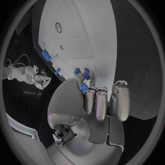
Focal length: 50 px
### Estimate depth: the spot at 85,46.
a: 3.7 cm b: 8.0 cm c: 2.5 cm d: 5.5 cm
b: 8.0 cm

### Which has the larger distance to the camera, the spot at 57,47 or the spot at 77,33?
a: the spot at 57,47 b: the spot at 77,33
a: the spot at 57,47

### How far is the board at 82,31 from me, looking through this camera?
a: 8.6 cm b: 6.0 cm c: 3.0 cm d: 4.2 cm
b: 6.0 cm

### Depth-wise, which is further back, the spot at 81,53 or the spot at 53,42?
a: the spot at 81,53 b: the spot at 53,42
b: the spot at 53,42

### What is the distance between the spot at 84,56 and the board at 82,31, measured point to point?
a: 4.8 cm b: 24.6 cm c: 8.3 cm d: 14.3 cm
a: 4.8 cm

### How far from the camera would you say the spot at 84,56 is?
a: 17.7 cm b: 10.3 cm
b: 10.3 cm

### Distance from the spot at 85,46 to the spot at 67,41?
a: 1.6 cm b: 2.8 cm c: 8.2 cm d: 4.8 cm
d: 4.8 cm

### How far do you reckon the spot at 77,33 is from the spot at 57,47?
a: 5.3 cm b: 11.4 cm c: 2.5 cm d: 1.1 cm
b: 11.4 cm

